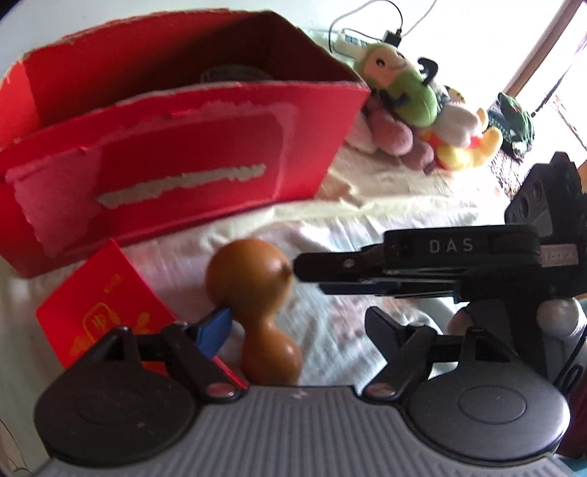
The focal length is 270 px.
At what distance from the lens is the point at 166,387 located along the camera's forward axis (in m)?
0.056

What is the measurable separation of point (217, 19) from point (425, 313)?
1.199 feet

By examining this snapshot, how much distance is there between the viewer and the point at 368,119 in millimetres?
302

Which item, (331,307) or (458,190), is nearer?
(331,307)

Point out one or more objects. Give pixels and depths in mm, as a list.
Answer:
- orange-brown gourd (257, 305): 142 mm
- open red cardboard box (176, 154): 138 mm
- round roll (235, 75): 267 mm
- red envelope (99, 305): 125 mm

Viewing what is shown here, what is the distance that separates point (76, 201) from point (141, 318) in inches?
3.19

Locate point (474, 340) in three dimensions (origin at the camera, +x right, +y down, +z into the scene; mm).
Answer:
(62, 35, 80)

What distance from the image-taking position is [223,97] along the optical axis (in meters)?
0.120

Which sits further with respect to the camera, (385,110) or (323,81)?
(385,110)

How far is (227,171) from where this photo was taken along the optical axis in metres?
0.171

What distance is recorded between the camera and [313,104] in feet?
0.500

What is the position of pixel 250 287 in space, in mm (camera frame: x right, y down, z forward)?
(-27, 23, 140)

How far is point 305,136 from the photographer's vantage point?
6.97 inches

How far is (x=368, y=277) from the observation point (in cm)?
12.3

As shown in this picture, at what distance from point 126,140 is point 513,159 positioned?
1312mm

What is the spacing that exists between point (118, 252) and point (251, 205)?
112mm

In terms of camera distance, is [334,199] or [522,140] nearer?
[334,199]

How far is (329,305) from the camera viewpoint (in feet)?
0.695
